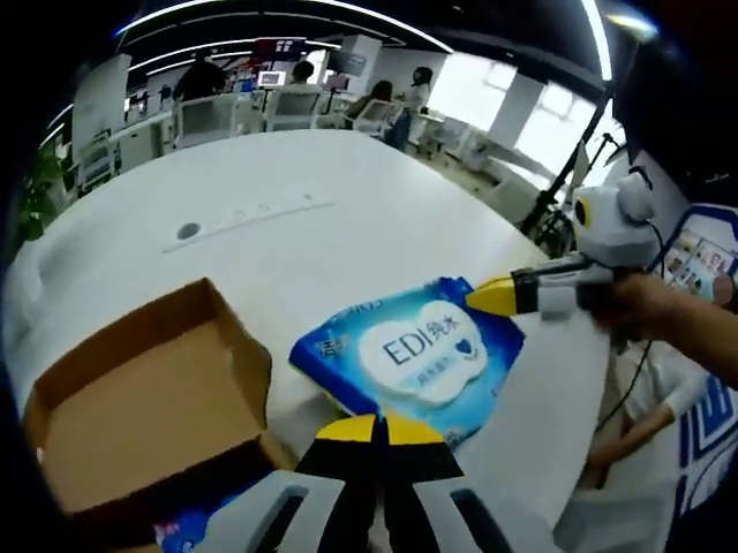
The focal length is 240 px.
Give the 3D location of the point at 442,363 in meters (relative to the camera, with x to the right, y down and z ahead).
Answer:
(0.041, 0.041, 0.159)

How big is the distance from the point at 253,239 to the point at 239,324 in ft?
0.76

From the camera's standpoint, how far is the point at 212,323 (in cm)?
18.1

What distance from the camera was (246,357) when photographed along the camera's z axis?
108 mm

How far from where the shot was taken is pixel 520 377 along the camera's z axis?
26.0 cm

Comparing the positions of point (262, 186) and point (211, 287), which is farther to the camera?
point (262, 186)

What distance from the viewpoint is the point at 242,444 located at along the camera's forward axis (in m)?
0.08

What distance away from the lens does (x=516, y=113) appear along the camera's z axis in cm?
269.6

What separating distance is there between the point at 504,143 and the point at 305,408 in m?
4.63

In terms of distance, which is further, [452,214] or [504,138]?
[504,138]

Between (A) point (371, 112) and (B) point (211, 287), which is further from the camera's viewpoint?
(A) point (371, 112)

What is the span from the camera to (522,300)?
0.17 m

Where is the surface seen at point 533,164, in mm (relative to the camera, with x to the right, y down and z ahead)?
(2491, -2287, 2972)

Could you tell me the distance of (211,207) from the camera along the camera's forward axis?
314 mm

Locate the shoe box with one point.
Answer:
[145,409]

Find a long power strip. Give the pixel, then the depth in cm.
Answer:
[248,216], 31.9 cm

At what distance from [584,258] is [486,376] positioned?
0.14 m

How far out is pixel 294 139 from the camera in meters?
0.62

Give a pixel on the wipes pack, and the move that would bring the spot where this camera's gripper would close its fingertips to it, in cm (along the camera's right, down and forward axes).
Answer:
[409, 354], offset (2.1, -1.7, 3.2)

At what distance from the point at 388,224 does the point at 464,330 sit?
0.26 meters
